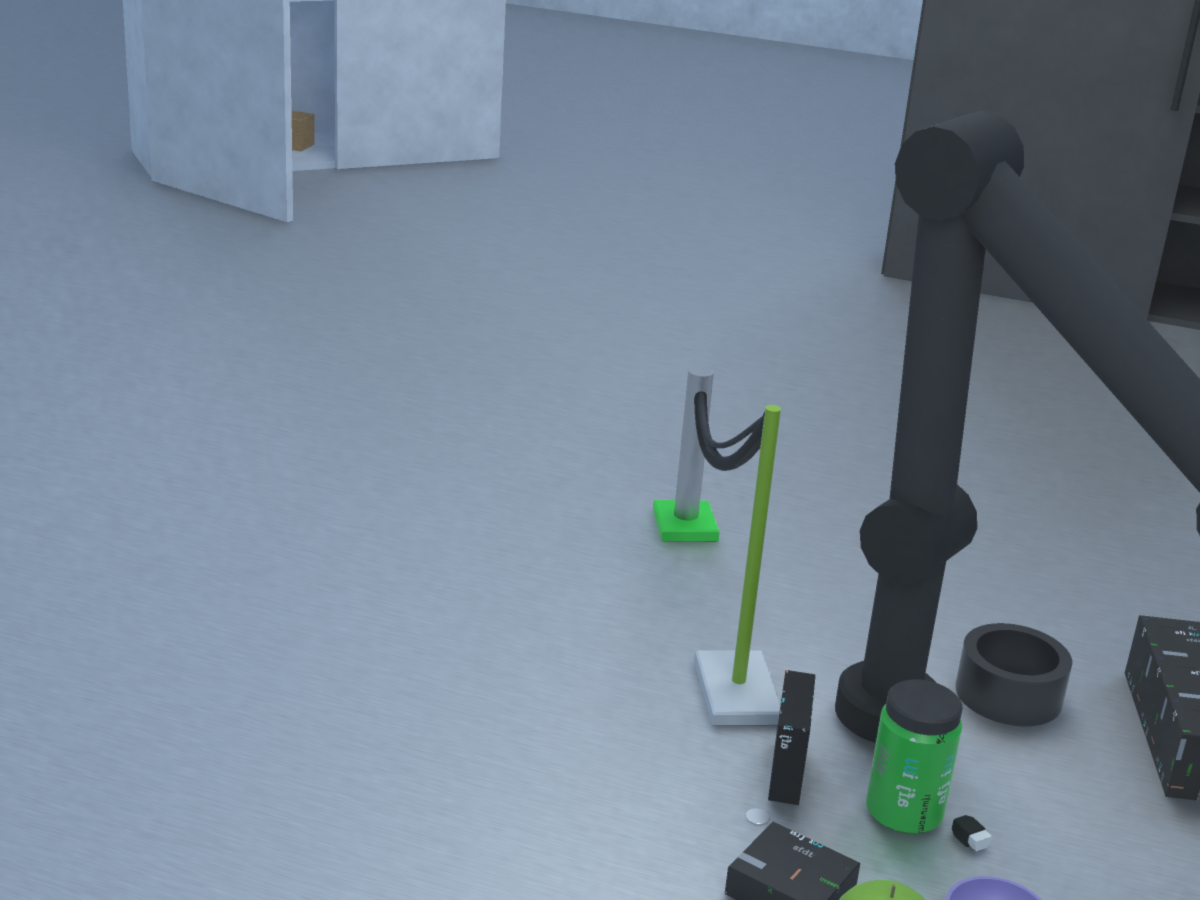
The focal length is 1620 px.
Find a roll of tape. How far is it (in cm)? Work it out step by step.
Location: (1009, 689)
Edges: (960, 662), (1066, 687)
Span in the image = sqrt((1066 - 960)^2 + (687 - 662)^2) = 109 px
Real span: about 9.6 cm
Depth = focal length * real span / span in the image = 1620 * 9.6 / 109 = 142.7 cm
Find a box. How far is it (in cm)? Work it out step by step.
Location: (792, 737)
Edges: (783, 802), (801, 672)
Span in the image = sqrt((801 - 783)^2 + (802 - 672)^2) = 131 px
Real span: about 11.1 cm
Depth = focal length * real span / span in the image = 1620 * 11.1 / 131 = 137.3 cm
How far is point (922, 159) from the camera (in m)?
1.242
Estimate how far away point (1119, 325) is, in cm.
120.1
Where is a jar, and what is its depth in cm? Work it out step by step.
Location: (914, 756)
Edges: (901, 832), (928, 681)
Span in the image = sqrt((928 - 901)^2 + (832 - 681)^2) = 153 px
Real span: about 12.5 cm
Depth = focal length * real span / span in the image = 1620 * 12.5 / 153 = 132.4 cm
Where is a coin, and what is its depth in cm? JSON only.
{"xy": [757, 817], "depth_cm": 133.8}
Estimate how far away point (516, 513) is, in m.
1.781
